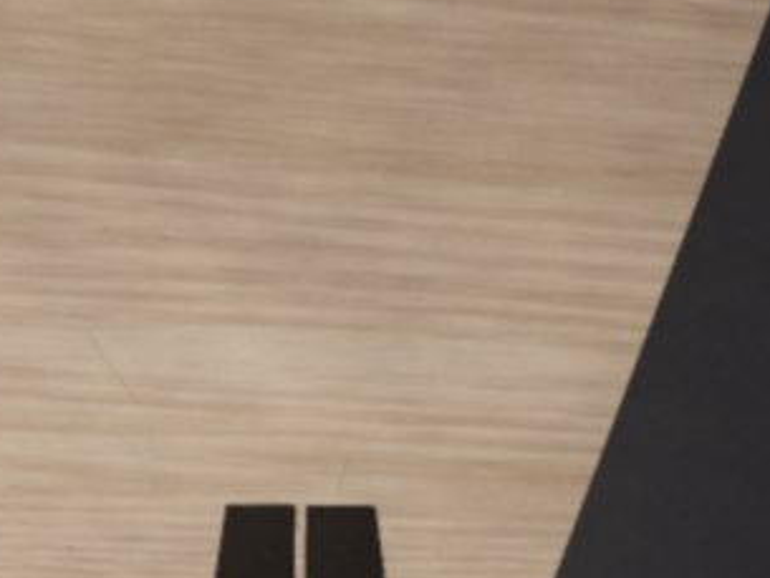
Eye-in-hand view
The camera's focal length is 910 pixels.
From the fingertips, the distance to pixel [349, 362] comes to eighteen centimetres.
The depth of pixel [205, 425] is thirty-one centimetres.
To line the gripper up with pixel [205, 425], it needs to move three centimetres to the left.
